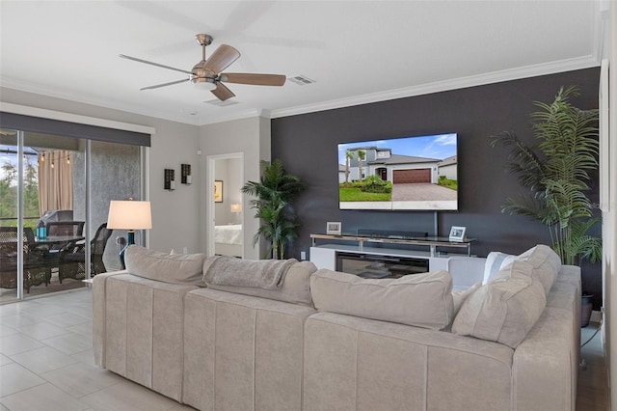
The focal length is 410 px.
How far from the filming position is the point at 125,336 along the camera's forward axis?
257cm

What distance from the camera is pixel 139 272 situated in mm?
2623

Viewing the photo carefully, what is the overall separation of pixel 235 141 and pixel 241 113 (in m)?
0.46

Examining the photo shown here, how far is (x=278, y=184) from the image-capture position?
6.04 metres

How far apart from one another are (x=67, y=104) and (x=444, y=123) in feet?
16.2

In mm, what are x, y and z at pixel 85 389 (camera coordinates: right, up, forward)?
(-1414, -1163, 2572)

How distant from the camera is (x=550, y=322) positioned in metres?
1.54

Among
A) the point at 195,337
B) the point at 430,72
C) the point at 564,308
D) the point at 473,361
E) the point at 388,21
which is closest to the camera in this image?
the point at 473,361

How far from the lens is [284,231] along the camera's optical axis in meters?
6.09

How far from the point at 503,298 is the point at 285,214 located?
5.02m

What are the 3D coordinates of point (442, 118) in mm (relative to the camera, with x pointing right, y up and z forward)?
(1644, 1074, 5000)

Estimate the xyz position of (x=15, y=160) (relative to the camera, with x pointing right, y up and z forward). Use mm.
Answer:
(-3636, 557, 5047)

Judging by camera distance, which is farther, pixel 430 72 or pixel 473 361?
pixel 430 72

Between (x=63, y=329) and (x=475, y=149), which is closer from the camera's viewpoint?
(x=63, y=329)

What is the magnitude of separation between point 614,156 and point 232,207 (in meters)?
9.01

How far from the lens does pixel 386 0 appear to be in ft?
9.77

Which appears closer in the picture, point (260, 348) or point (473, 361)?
point (473, 361)

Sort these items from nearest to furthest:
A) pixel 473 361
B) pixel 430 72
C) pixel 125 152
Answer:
pixel 473 361, pixel 430 72, pixel 125 152

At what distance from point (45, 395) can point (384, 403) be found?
2.18m

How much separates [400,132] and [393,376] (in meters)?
4.20

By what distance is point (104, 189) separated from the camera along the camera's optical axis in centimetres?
591

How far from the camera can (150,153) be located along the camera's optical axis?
251 inches

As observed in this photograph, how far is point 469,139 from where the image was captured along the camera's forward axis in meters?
4.79
